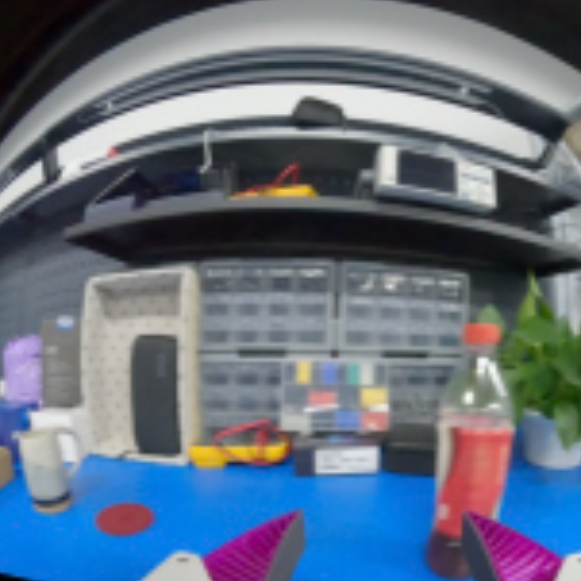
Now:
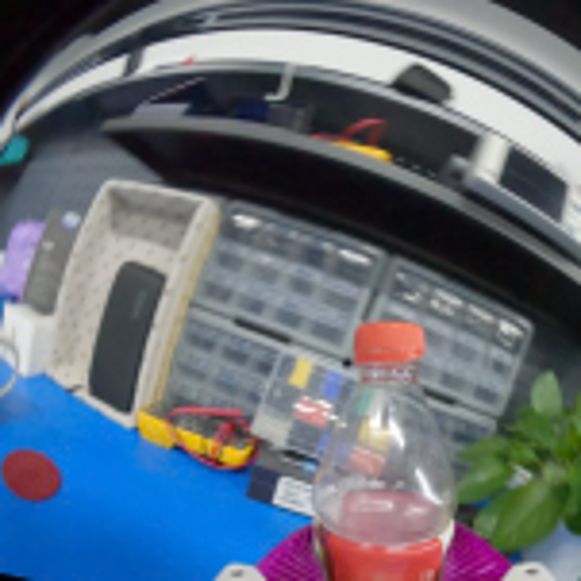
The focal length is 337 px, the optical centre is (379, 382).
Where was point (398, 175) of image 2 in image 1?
[324, 202]
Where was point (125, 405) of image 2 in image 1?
[174, 449]
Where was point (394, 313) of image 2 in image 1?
[356, 304]
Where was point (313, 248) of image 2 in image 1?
[278, 276]
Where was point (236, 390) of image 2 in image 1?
[257, 405]
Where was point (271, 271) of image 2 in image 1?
[252, 305]
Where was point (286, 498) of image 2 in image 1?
[326, 466]
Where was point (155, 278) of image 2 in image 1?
[167, 341]
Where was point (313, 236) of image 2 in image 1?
[275, 268]
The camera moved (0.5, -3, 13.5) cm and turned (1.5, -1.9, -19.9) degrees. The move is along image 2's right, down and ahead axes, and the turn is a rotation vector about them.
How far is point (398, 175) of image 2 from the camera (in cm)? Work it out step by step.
In image 1: (324, 202)
Lens distortion: too large to triangulate
Depth ≈ 35.9 cm
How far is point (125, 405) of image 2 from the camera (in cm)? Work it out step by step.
In image 1: (174, 449)
Lens distortion: too large to triangulate
Depth ≈ 39.2 cm
